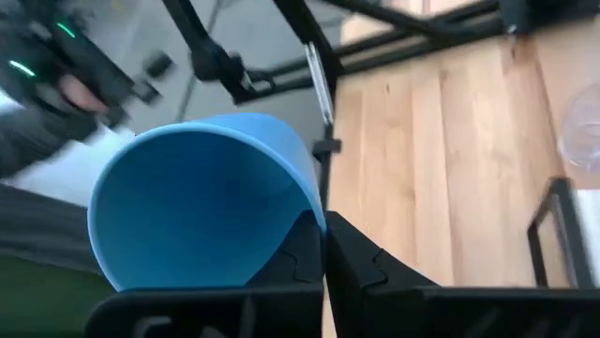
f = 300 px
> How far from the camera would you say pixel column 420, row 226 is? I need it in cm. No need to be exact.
44cm
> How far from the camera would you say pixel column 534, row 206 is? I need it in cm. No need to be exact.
38cm
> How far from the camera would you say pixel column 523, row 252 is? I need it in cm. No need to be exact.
37cm
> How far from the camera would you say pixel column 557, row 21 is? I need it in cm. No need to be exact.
45cm
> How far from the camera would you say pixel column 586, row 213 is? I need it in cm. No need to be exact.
35cm
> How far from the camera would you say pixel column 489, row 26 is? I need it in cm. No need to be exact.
49cm
